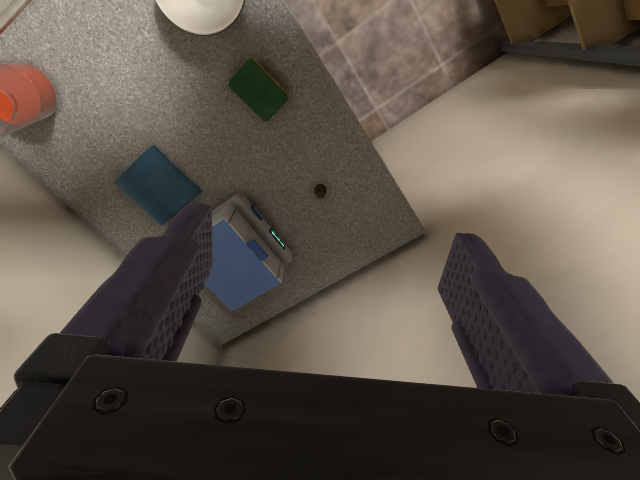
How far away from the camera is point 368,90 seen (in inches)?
61.69

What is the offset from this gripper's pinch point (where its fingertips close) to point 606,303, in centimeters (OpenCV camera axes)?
(37.6, 8.1, 34.9)

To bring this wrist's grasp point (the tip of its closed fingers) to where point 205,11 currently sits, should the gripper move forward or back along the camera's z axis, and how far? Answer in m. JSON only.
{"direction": "forward", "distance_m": 0.487}

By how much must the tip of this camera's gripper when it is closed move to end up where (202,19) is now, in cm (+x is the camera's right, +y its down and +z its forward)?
(-20.2, -37.5, 48.3)

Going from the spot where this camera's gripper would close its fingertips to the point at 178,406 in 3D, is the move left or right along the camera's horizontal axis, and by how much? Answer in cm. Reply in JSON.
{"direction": "left", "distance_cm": 2.6}

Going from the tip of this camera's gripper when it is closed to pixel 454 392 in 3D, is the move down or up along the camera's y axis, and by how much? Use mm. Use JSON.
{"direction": "down", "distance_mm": 23}

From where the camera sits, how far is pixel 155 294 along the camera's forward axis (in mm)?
95

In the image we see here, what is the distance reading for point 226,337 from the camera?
101.3cm

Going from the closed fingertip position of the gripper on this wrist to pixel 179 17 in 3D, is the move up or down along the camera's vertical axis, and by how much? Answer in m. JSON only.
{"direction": "up", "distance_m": 0.367}

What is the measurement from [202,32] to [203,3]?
68mm

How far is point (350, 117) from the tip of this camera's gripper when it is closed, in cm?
63.5

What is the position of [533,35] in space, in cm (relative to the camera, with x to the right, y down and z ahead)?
(76.9, -73.7, 136.4)

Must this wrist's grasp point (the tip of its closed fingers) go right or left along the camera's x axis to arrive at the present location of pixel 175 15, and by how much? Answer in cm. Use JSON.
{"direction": "left", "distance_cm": 23.9}

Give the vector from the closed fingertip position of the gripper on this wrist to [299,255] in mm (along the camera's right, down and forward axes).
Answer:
(-53, 33, 736)

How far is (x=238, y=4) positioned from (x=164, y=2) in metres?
0.116

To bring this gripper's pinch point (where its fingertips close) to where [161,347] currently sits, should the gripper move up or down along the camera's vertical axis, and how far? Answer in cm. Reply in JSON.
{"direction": "down", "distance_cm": 2.6}

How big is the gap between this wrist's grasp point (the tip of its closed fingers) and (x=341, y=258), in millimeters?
742

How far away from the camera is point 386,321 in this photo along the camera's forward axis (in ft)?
2.388

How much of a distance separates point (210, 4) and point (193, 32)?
0.075 metres

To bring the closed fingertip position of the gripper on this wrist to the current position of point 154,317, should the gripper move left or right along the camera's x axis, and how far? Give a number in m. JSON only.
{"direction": "left", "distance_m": 0.044}
